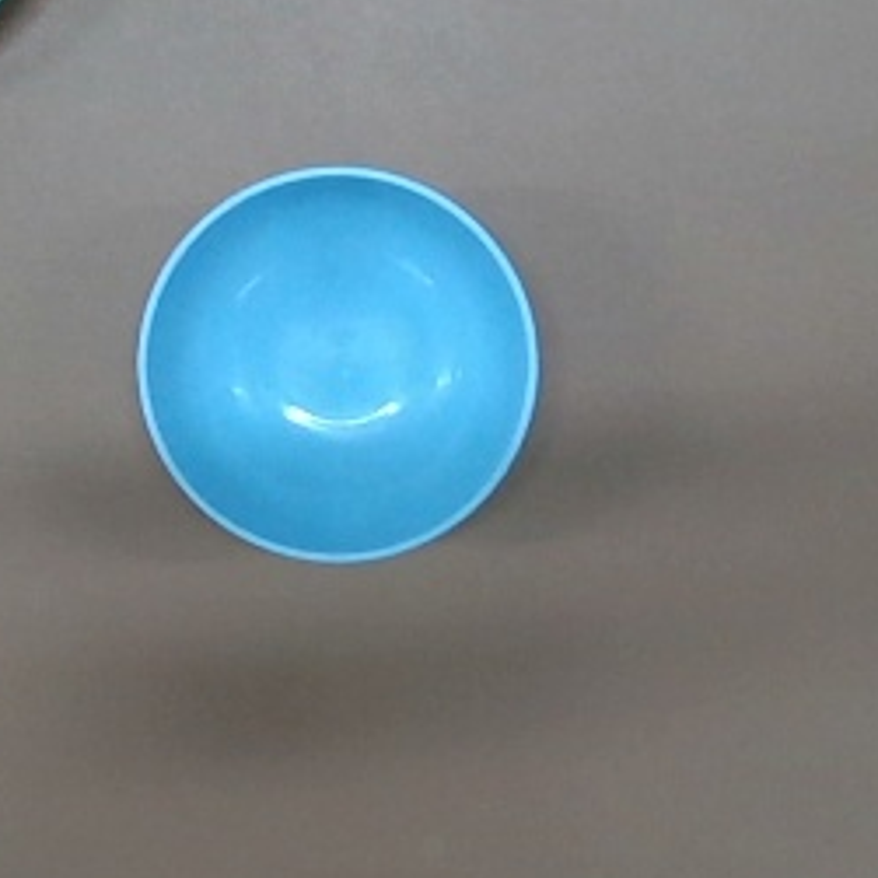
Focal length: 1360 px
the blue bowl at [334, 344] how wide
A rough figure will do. About 136mm
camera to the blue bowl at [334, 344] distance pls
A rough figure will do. About 493mm
